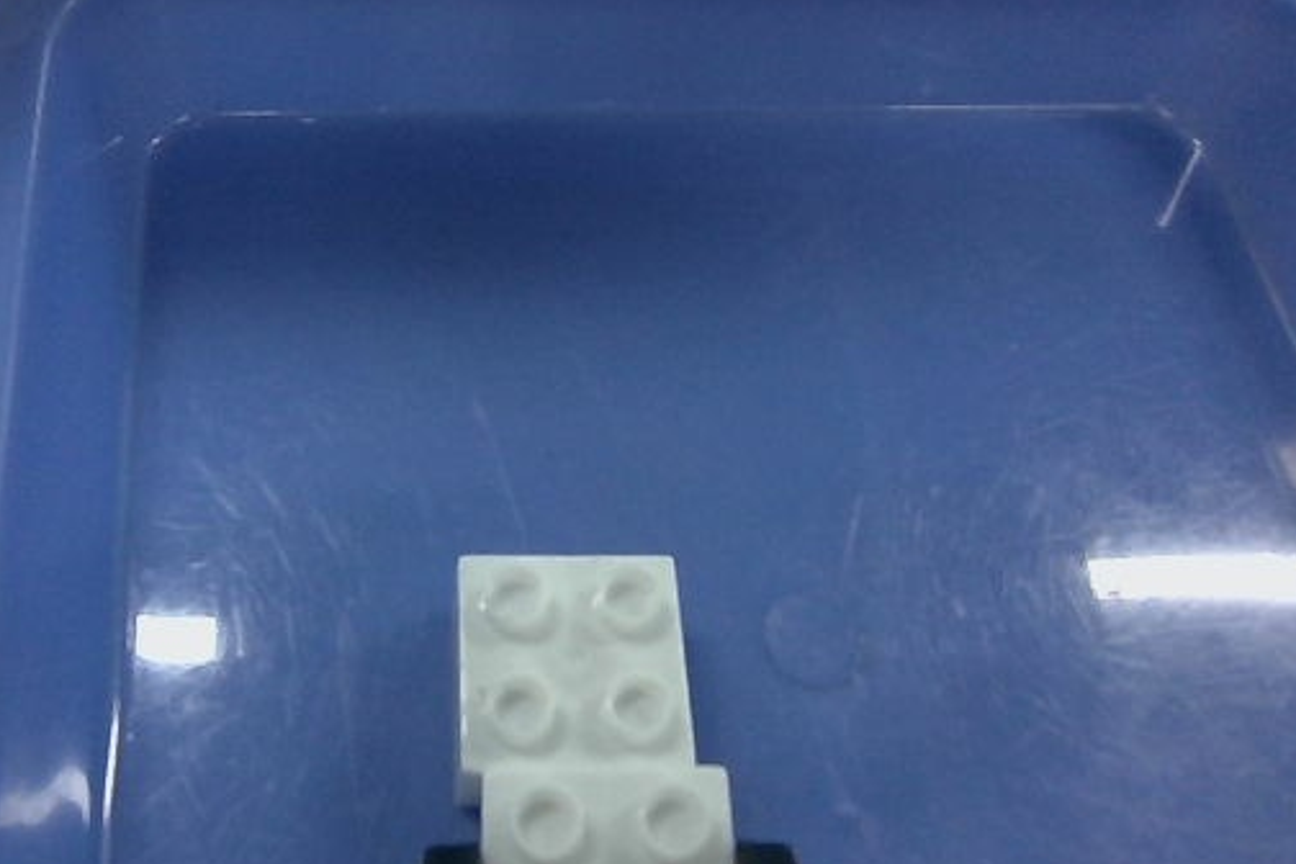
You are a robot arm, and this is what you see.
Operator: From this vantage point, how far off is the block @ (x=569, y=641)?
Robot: It's 170 mm away.
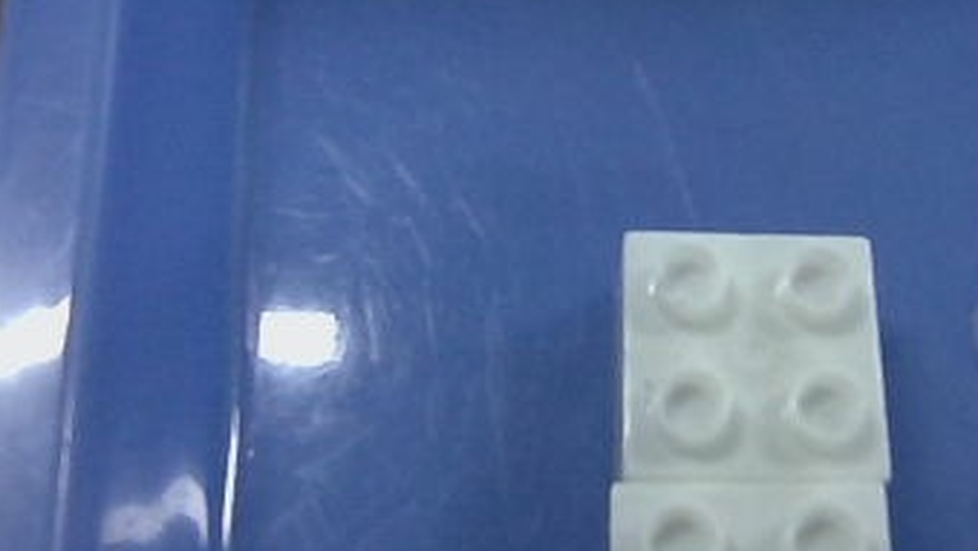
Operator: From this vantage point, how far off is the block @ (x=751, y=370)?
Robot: It's 165 mm away.
